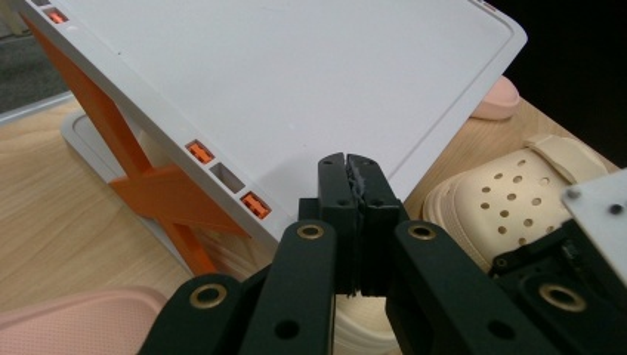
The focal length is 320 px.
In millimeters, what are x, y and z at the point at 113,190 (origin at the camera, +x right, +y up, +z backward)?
(-167, -10, -266)

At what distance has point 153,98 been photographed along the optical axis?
113 mm

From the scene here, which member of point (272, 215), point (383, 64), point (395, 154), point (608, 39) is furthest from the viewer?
point (608, 39)

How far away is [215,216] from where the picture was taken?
13.7 cm

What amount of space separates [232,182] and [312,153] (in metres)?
0.033

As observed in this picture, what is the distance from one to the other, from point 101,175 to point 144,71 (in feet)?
0.590

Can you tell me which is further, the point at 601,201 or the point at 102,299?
the point at 102,299

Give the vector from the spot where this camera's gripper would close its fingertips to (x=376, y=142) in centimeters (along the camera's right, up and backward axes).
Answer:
(1.6, 1.6, -2.2)

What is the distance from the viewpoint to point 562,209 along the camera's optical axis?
278mm

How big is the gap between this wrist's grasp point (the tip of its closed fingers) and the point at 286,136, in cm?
3.0

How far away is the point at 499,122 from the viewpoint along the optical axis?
0.455m

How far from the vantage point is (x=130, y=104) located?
4.43 inches

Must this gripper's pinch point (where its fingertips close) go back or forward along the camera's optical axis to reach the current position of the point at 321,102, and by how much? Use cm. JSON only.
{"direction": "forward", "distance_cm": 2.7}

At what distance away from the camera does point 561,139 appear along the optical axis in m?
0.296

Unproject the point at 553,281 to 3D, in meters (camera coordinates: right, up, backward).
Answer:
(0.042, -0.018, -0.056)

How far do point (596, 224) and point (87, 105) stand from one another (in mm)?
238

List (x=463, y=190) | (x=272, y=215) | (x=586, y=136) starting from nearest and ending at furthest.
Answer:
(x=272, y=215), (x=463, y=190), (x=586, y=136)

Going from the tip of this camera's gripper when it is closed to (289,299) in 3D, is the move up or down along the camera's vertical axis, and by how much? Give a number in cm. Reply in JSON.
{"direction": "down", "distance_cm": 1.8}

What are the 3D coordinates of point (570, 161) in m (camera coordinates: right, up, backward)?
(0.226, 0.014, -0.281)

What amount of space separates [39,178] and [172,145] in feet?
0.751

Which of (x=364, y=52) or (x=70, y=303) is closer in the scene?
(x=364, y=52)

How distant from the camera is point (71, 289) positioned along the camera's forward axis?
0.222 metres

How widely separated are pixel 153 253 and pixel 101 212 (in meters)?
0.055

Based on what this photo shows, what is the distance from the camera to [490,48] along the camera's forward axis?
0.662ft

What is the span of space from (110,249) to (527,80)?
711 mm

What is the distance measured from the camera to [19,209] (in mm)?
241

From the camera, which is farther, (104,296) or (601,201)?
(104,296)
